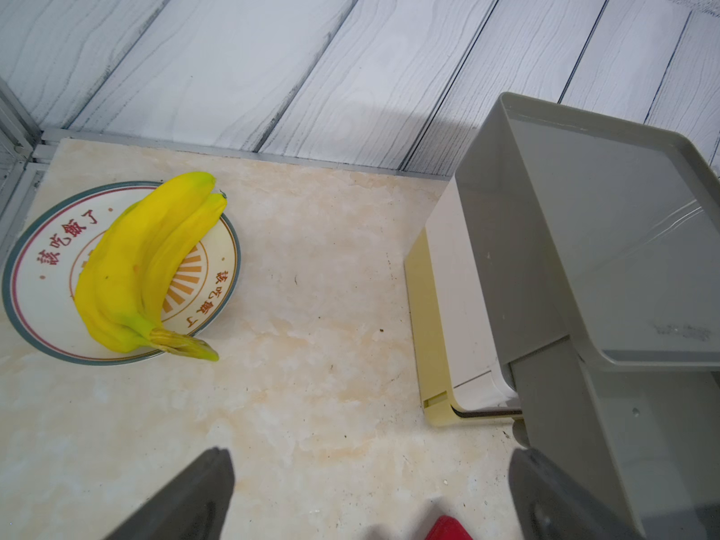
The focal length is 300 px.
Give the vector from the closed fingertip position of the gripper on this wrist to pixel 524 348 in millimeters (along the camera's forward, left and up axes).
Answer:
(96, -103, 8)

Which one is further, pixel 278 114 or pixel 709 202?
pixel 278 114

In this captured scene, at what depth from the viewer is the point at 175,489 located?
0.234 ft

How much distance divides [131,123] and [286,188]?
20.8cm

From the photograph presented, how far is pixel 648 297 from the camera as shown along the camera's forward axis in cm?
17.8

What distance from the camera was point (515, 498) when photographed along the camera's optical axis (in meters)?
0.086

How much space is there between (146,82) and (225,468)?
43.1cm

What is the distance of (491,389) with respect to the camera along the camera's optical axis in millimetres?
218

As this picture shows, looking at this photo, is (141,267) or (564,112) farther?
(141,267)

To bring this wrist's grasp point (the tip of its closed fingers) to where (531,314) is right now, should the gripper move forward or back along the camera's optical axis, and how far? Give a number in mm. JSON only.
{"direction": "forward", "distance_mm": 92}

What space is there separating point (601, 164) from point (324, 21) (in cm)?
30.2

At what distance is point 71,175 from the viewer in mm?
356

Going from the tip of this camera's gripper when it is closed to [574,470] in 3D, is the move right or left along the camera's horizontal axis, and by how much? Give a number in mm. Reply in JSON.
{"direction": "right", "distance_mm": 114}

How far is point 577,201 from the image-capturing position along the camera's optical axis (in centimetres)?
20.6

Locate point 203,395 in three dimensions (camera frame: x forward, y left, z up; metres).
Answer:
(0.281, 0.148, -0.112)

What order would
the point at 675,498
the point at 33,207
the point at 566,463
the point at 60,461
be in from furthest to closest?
the point at 33,207 > the point at 60,461 > the point at 675,498 > the point at 566,463

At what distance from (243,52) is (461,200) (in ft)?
0.954

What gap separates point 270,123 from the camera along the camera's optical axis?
16.59 inches

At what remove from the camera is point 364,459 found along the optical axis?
11.24 inches

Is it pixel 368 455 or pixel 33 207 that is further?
pixel 33 207

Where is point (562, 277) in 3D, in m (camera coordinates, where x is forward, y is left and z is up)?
(0.164, -0.110, -0.004)

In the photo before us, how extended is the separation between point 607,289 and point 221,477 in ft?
0.687

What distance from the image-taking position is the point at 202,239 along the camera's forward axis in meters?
0.342

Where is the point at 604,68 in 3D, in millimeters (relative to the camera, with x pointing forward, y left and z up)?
(419, -330, 254)

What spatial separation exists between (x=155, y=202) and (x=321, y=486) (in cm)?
28.9

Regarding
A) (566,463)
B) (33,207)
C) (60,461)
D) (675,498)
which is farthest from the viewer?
(33,207)

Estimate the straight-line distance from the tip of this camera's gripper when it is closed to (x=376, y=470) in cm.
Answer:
23.0
